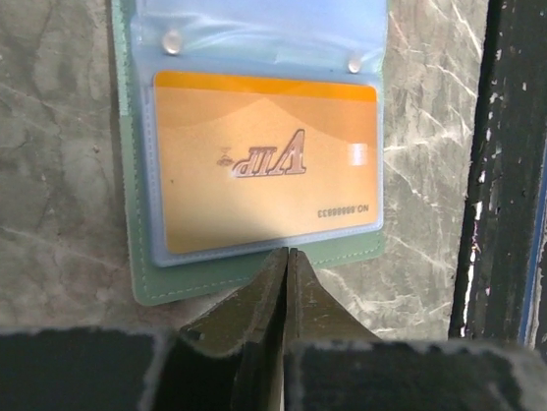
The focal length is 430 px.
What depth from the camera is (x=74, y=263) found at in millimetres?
130

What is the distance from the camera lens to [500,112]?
221mm

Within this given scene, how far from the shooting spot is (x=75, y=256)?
13.0cm

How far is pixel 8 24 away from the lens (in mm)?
115

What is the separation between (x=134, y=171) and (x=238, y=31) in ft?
0.182

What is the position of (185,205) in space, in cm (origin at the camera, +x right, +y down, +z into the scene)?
(-2.7, 0.0, 13.6)

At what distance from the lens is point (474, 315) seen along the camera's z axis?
233mm

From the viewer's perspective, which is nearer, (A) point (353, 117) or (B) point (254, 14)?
(B) point (254, 14)

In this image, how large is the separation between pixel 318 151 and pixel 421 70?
0.073m

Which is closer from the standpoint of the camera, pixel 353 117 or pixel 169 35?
pixel 169 35

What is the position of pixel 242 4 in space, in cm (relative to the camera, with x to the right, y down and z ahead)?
(-1.0, -6.4, 13.7)

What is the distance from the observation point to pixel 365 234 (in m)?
0.182

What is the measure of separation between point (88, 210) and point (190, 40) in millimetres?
60

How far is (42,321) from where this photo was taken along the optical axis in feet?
0.421

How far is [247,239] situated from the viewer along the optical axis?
149mm

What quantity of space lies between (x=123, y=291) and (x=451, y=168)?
6.34 inches

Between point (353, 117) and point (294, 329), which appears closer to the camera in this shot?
point (294, 329)

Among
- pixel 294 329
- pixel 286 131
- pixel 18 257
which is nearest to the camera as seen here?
pixel 294 329

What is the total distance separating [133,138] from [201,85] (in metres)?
0.026

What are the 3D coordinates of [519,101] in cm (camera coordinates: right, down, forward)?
(13.9, -5.9, 22.8)

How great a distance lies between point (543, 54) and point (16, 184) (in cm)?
26.6

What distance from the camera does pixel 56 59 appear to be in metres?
0.121

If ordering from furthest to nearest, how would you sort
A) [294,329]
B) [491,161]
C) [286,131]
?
[491,161] → [286,131] → [294,329]
